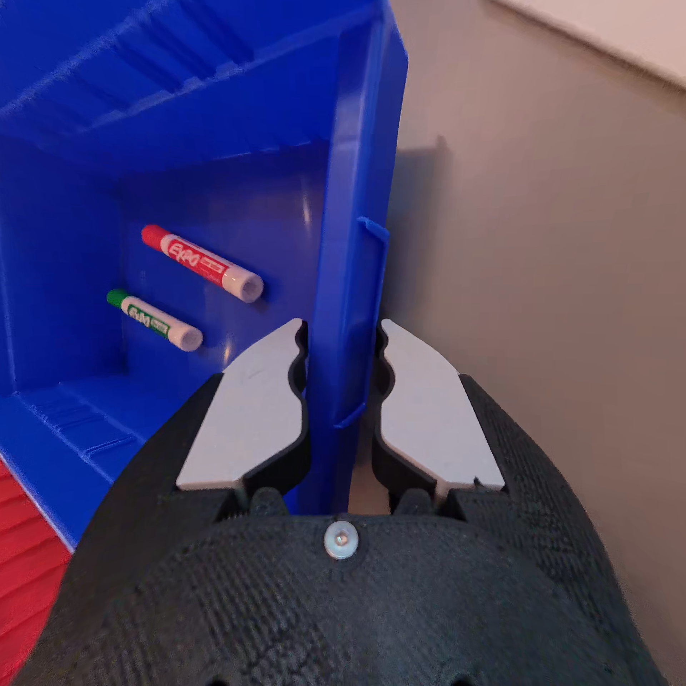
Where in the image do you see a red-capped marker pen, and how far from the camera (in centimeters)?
(202, 263), 18.3 centimeters

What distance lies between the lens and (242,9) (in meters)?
0.093

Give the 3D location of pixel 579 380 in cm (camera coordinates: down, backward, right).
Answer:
(1.5, -11.2, 9.3)

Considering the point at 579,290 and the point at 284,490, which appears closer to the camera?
the point at 284,490

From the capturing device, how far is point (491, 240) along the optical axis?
0.403ft

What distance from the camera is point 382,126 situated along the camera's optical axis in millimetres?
100

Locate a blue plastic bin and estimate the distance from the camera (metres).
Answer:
[237,122], 0.150 metres

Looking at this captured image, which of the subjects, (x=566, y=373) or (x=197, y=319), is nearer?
(x=566, y=373)

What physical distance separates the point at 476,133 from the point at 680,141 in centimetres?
6.4

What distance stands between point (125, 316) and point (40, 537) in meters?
0.286

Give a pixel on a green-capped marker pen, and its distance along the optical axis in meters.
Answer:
(154, 320), 0.220 meters

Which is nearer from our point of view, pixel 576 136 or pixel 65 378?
pixel 576 136

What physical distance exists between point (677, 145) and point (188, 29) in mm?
171

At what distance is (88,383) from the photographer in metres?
0.259

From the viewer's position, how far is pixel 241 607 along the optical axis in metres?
0.042

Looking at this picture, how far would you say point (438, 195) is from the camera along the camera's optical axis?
0.132 meters

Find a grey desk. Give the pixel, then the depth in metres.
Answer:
[538,297], 0.117 metres

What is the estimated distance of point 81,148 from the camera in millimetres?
208

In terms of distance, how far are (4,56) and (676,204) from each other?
0.281 m

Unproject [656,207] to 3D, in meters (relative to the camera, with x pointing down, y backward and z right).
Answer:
(-0.046, -0.097, 0.106)

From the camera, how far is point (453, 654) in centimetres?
3.9
